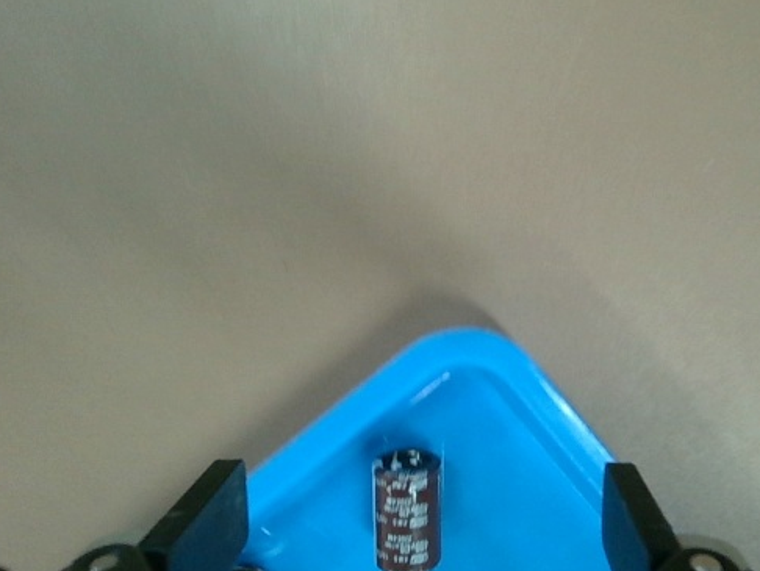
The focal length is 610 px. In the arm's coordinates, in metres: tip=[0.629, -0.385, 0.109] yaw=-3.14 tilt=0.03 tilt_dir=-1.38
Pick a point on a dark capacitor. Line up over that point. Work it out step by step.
Dark capacitor: at (405, 509)
Going straight down, the gripper lands at: (441, 391)
Offset right in the picture ≈ -0.013 m
Offset up in the picture ≈ -0.037 m
Picture right, in the arm's axes = (cos(yaw), sin(yaw)) = (cos(-3.14), sin(-3.14)) = (-1.000, -0.002)
Picture up, in the arm's axes = (-sin(yaw), cos(yaw)) = (0.002, -1.000)
Move = offset right * picture right + offset up * picture up = -0.013 * (-1.000, -0.002) + (-0.037) * (0.002, -1.000) = (0.013, 0.037) m
Goal = tip + move = (0.629, -0.385) + (0.013, 0.037) = (0.642, -0.348) m
Length of the move = sqrt(0.013^2 + 0.037^2) = 0.039 m
Already lined up (within 0.02 m)? 0.039 >= 0.02, so no
